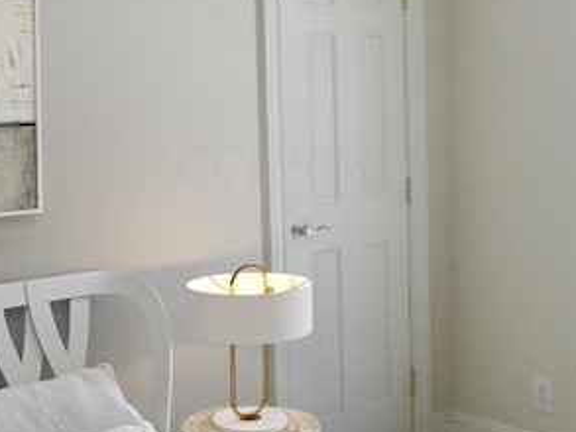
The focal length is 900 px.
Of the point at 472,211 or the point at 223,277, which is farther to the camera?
the point at 472,211

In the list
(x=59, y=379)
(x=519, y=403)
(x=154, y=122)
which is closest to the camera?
(x=59, y=379)

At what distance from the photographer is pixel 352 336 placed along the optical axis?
3680mm

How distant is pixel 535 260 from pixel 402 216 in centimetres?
58

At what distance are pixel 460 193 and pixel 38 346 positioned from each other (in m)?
1.99

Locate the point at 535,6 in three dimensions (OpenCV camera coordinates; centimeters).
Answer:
(100, -84, 356)

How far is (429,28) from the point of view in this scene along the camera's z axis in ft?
12.6

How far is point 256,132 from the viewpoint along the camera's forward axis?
3.34 meters

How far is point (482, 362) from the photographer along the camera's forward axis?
12.9ft

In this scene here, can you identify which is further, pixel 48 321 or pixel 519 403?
pixel 519 403

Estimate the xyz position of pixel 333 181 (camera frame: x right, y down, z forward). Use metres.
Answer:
(0.18, -0.14, 3.58)

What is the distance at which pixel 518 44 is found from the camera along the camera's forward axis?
364 cm

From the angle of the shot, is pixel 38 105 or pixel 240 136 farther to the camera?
pixel 240 136

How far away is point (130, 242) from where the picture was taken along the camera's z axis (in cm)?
304

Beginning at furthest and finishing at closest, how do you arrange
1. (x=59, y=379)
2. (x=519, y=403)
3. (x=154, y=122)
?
(x=519, y=403) > (x=154, y=122) > (x=59, y=379)

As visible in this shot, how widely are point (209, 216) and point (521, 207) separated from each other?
1.33 meters

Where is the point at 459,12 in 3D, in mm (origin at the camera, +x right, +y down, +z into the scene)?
(748, -890, 3868)

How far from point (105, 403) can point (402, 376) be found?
170 centimetres

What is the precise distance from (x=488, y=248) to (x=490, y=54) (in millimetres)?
830

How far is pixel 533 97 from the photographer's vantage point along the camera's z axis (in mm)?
3602

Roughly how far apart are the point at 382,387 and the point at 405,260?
0.54 m

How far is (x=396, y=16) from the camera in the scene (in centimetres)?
374

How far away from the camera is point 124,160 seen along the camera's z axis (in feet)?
9.83
